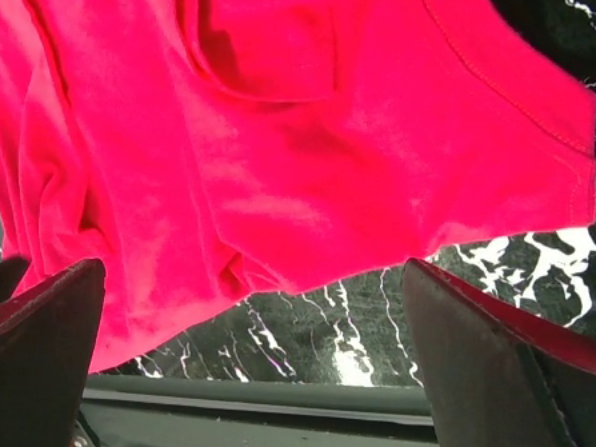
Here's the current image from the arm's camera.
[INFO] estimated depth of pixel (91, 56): 0.304 meters
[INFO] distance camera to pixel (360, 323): 0.319 meters
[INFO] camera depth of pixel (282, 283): 0.255 meters
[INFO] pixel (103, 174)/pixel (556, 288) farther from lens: pixel (103, 174)
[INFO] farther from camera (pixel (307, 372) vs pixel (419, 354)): pixel (307, 372)
